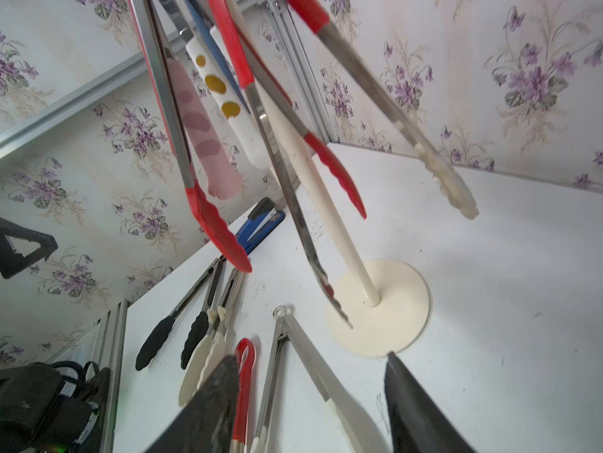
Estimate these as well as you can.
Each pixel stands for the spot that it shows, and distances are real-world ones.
Can you measure the spot at (x=83, y=125) to the spot at (x=472, y=333)?

77.2 centimetres

Camera distance of the spot at (x=533, y=427)?

20.7 centimetres

What margin of depth does the spot at (x=83, y=125) have over the spot at (x=528, y=252)?

24.8 centimetres

Camera distance of the spot at (x=107, y=351)?

56.4 centimetres

Camera-to-spot at (x=165, y=402) range?

39.8 centimetres

What's the distance to the spot at (x=472, y=333) from the camera position?

27.3 centimetres

Depth estimate for the spot at (x=580, y=257), please.

27.4 centimetres

